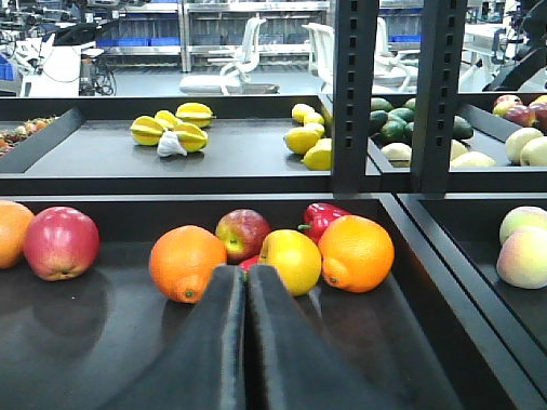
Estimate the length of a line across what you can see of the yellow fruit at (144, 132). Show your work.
True span ≈ 7.0 cm
Edge pixels: (136, 141), (156, 121)
Span in the image = √((156 - 136)² + (141 - 121)²) = 28 px
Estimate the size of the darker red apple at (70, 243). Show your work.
True span ≈ 9.4 cm
Edge pixels: (24, 243), (99, 243)
Span in the image = 99 - 24 = 75 px
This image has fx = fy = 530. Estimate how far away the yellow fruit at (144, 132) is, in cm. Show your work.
Depth = focal length · true span / span in the image = 530 · 7.0 / 28 = 132.5 cm
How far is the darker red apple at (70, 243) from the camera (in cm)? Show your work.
Depth = focal length · true span / span in the image = 530 · 9.4 / 75 = 66.4 cm
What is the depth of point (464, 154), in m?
1.024
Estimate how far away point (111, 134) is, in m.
1.444
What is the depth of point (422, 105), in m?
0.803
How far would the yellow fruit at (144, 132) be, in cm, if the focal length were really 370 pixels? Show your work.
Depth = focal length · true span / span in the image = 370 · 7.0 / 28 = 92.5 cm
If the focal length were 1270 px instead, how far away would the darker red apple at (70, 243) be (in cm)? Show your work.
Depth = focal length · true span / span in the image = 1270 · 9.4 / 75 = 159.2 cm
